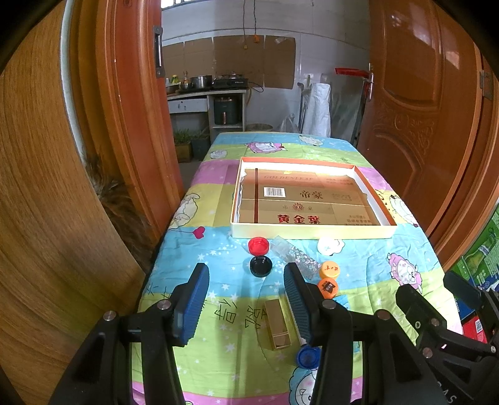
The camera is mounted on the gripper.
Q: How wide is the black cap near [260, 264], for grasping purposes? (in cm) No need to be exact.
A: Close to 3 cm.
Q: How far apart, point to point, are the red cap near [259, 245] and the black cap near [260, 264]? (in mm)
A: About 40 mm, straight-line.
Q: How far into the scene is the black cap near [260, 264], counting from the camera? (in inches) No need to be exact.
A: Roughly 10 in.
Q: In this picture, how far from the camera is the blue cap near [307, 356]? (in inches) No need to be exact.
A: Maybe 6 in.
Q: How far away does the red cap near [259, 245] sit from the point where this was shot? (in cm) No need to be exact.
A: Its depth is about 28 cm.
